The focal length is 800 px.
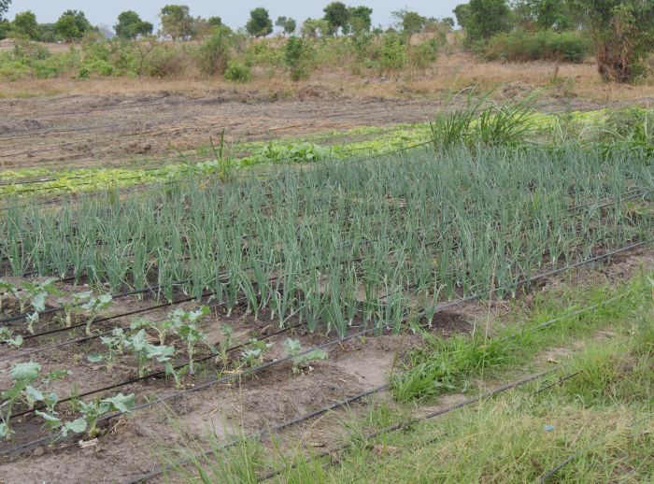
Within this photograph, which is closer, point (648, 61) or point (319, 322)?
point (319, 322)

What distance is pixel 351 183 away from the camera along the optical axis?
558 centimetres

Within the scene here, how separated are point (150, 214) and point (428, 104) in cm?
1056

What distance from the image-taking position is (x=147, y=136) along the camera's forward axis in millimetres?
9992

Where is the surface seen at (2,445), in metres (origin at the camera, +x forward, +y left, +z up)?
(2.62, 1.06, -0.66)

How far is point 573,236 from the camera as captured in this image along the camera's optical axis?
4656 millimetres

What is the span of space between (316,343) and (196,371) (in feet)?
1.80

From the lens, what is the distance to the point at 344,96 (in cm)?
1605

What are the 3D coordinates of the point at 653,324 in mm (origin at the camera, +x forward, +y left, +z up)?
(3133, -1274, -323)

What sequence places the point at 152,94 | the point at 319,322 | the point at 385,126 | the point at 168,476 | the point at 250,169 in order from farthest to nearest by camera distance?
the point at 152,94
the point at 385,126
the point at 250,169
the point at 319,322
the point at 168,476

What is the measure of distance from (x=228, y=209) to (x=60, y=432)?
238 cm

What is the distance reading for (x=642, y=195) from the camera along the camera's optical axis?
5320 millimetres

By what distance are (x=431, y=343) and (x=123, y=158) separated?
585 centimetres

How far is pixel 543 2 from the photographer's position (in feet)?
83.3

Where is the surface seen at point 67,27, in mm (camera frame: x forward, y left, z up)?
(39000, 12591, 10413)

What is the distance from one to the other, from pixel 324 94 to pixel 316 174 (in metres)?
10.8

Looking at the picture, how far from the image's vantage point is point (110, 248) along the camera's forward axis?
4.08 metres

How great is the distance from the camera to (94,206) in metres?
4.90

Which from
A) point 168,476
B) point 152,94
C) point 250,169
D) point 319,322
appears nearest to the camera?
point 168,476

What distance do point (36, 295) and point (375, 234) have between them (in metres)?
1.89

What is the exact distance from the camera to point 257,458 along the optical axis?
2443 mm

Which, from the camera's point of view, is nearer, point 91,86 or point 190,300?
point 190,300

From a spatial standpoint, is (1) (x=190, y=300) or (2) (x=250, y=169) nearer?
(1) (x=190, y=300)
